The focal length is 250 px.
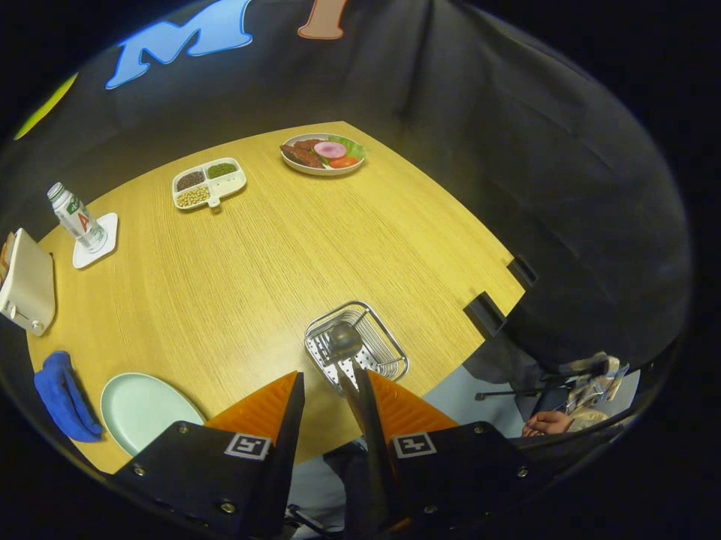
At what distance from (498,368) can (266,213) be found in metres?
1.34

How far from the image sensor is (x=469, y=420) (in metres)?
0.94

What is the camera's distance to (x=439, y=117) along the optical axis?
24.68 inches

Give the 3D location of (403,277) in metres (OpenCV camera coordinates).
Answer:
(0.069, 0.014, 0.385)

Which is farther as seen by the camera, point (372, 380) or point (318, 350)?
point (318, 350)

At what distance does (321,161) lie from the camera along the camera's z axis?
19.75 inches

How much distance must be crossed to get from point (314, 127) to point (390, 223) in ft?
1.73

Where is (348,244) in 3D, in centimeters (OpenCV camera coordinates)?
(-2.0, -4.9, 40.4)

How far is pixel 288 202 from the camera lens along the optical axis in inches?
17.17

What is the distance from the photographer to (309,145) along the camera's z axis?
53.3 cm

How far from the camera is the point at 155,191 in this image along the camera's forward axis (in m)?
0.40

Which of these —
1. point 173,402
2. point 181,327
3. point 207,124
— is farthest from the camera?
point 207,124

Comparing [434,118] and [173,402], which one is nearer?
[173,402]

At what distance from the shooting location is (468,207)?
0.79 meters

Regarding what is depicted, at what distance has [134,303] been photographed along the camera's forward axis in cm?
25.9

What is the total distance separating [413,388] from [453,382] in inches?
39.17

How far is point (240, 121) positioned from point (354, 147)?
13.08 inches

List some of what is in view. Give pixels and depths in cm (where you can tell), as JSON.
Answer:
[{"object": "pale green plate", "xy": [143, 409]}, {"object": "wire cutlery holder", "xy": [375, 349]}, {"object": "cream toaster", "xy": [27, 280]}, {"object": "wooden table", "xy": [239, 270], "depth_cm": 33.7}, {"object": "bottle", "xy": [76, 217]}, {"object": "blue cloth", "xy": [63, 393]}]
